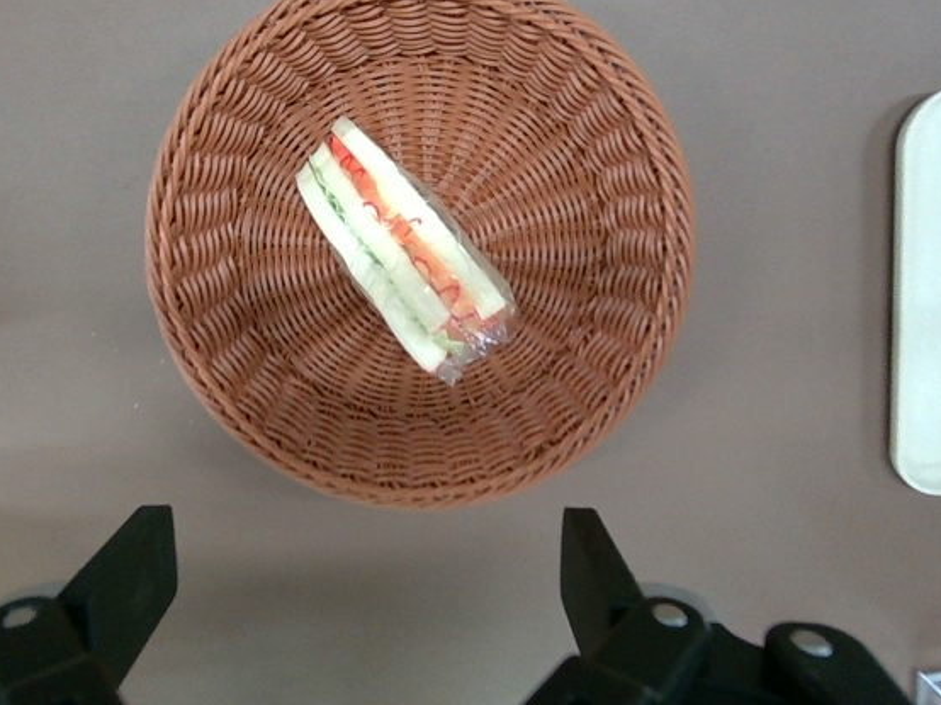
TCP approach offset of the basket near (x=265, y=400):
8.7 inches
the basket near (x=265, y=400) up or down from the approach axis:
down
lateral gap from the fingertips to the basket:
3.1 inches to the left
